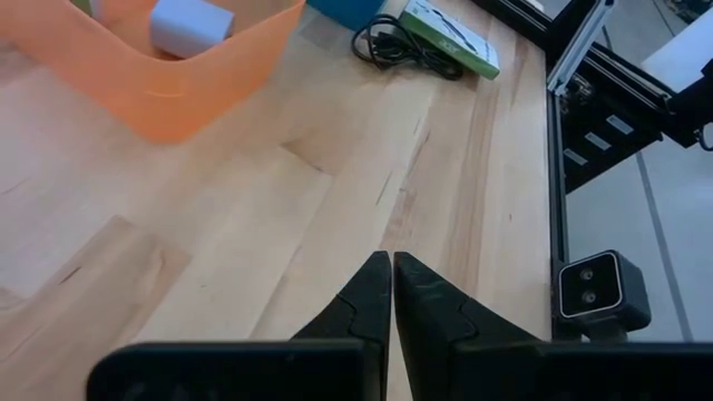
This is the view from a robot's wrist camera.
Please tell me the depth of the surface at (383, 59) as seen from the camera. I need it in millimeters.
Roughly 332 mm

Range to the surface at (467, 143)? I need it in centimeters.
Roughly 33.3 cm

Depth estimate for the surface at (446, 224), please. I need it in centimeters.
Roughly 27.1 cm

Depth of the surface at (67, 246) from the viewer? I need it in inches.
Roughly 6.2 in

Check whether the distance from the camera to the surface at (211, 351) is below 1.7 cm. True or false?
False

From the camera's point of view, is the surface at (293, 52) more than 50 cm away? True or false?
False

